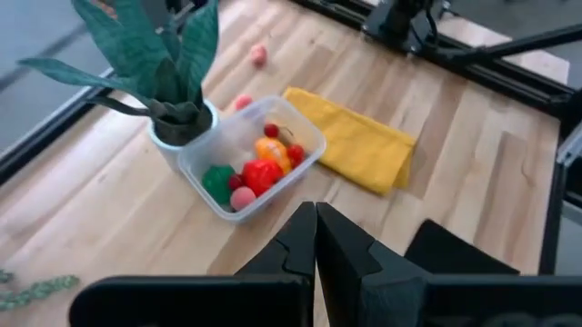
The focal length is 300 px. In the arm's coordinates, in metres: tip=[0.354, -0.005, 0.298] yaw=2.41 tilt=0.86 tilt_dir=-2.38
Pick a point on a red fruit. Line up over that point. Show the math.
Red fruit: pixel (271, 130)
Where the gripper would land: (281, 298)
Offset right in the image ≈ -0.022 m
Offset up in the image ≈ 0.237 m
Image right, in the arm's axes = (cos(yaw), sin(yaw)) = (cos(2.41), sin(2.41)) = (-0.744, 0.668)
Image up, in the arm's axes = (-sin(yaw), cos(yaw)) = (-0.668, -0.744)
Move = offset right × image right + offset up × image up = -0.022 × (-0.744, 0.668) + 0.237 × (-0.668, -0.744) = (-0.142, -0.191) m
Target = tip + move = (0.354, -0.005) + (-0.142, -0.191) = (0.212, -0.196) m
Distance to move = √((-0.142)² + (-0.191)²) = 0.238 m
Lined up before moving (within 0.02 m)? 0.238 ≥ 0.02, so no
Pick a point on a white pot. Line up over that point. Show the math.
White pot: pixel (168, 150)
Where the gripper would land: (281, 298)
Offset right in the image ≈ -0.154 m
Offset up in the image ≈ 0.170 m
Image right, in the arm's axes = (cos(yaw), sin(yaw)) = (cos(2.41), sin(2.41)) = (-0.744, 0.668)
Image up, in the arm's axes = (-sin(yaw), cos(yaw)) = (-0.668, -0.744)
Move = offset right × image right + offset up × image up = -0.154 × (-0.744, 0.668) + 0.170 × (-0.668, -0.744) = (0.001, -0.229) m
Target = tip + move = (0.354, -0.005) + (0.001, -0.229) = (0.355, -0.234) m
Distance to move = √(0.001² + (-0.229)²) = 0.229 m
Lined up before moving (within 0.02 m)? 0.229 ≥ 0.02, so no
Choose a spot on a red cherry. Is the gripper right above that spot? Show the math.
Red cherry: pixel (235, 180)
Where the gripper would land: (281, 298)
Offset right in the image ≈ -0.069 m
Offset up in the image ≈ 0.145 m
Image right, in the arm's axes = (cos(yaw), sin(yaw)) = (cos(2.41), sin(2.41)) = (-0.744, 0.668)
Image up, in the arm's axes = (-sin(yaw), cos(yaw)) = (-0.668, -0.744)
Move = offset right × image right + offset up × image up = -0.069 × (-0.744, 0.668) + 0.145 × (-0.668, -0.744) = (-0.046, -0.154) m
Target = tip + move = (0.354, -0.005) + (-0.046, -0.154) = (0.308, -0.159) m
Distance to move = √((-0.046)² + (-0.154)²) = 0.161 m
Lined up (within 0.02 m)? 0.161 ≥ 0.02, so no
